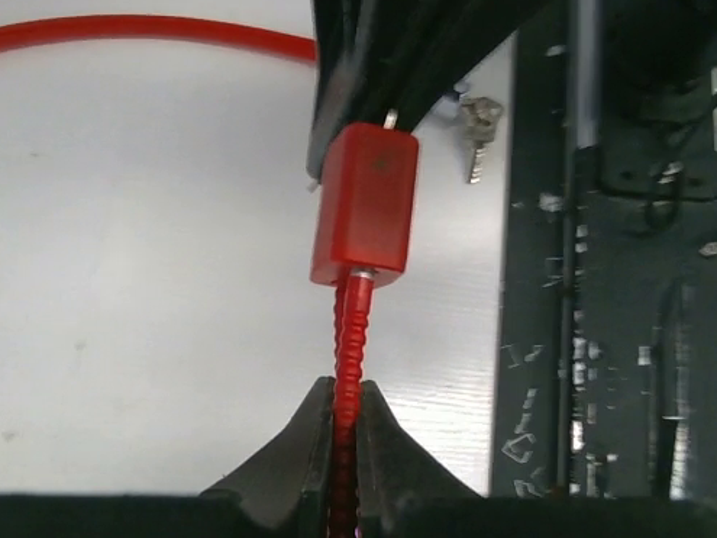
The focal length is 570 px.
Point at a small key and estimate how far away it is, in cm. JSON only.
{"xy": [481, 112], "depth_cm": 33.3}
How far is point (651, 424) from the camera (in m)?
0.31
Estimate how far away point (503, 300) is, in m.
0.34
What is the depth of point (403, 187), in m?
0.12
